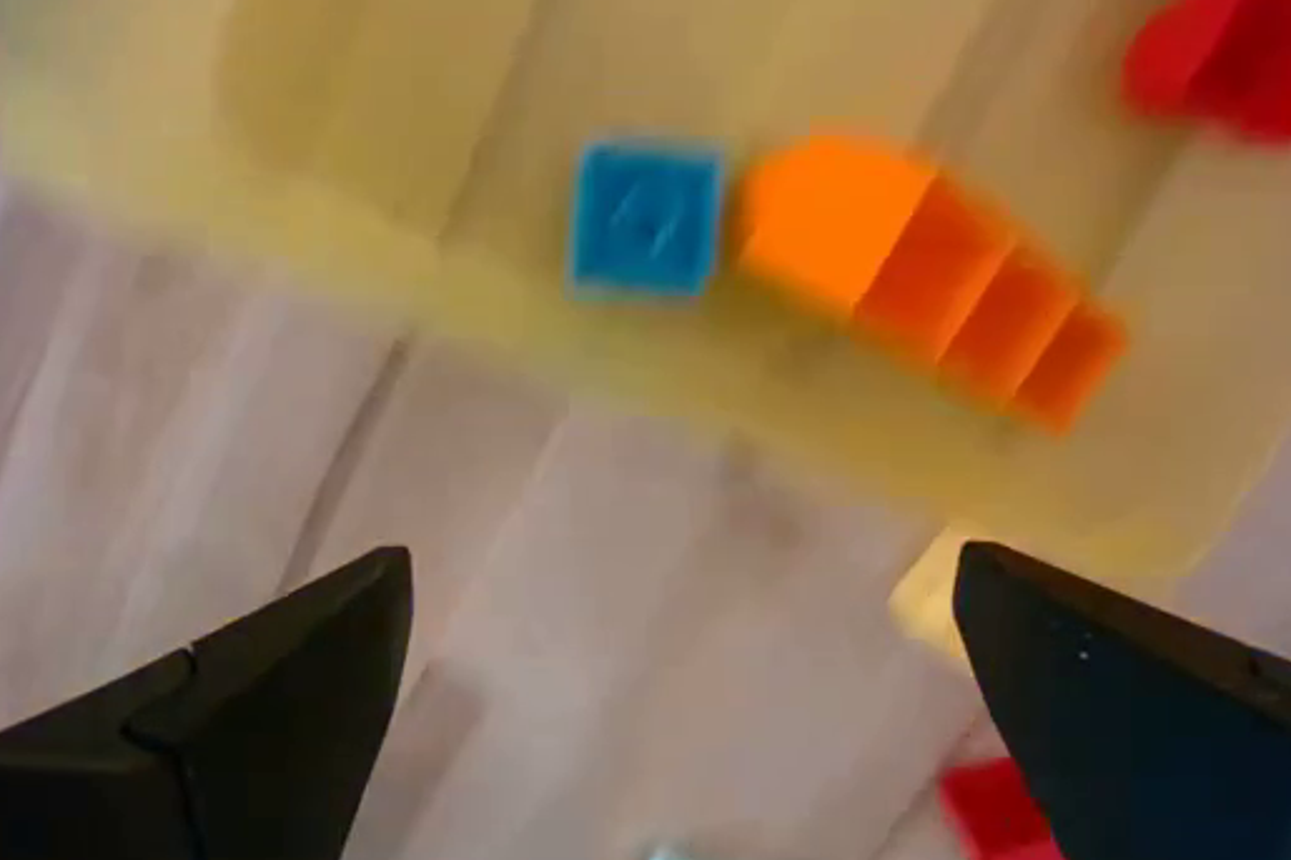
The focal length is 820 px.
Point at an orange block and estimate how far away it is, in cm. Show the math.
Pixel: (1079, 359)
Edge pixels: (1035, 423), (1109, 315)
Span in pixels = √((1109 − 1035)² + (423 − 315)²) = 131 px
Actual span ≈ 2.8 cm
Distance = focal length × actual span / span in pixels = 820 × 2.8 / 131 = 17.5 cm
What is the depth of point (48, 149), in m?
0.204
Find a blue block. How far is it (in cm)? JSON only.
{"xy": [645, 229], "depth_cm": 18.3}
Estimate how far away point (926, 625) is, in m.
0.229
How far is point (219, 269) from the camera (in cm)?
21.4
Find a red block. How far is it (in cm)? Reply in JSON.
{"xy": [1247, 53], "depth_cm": 17.0}
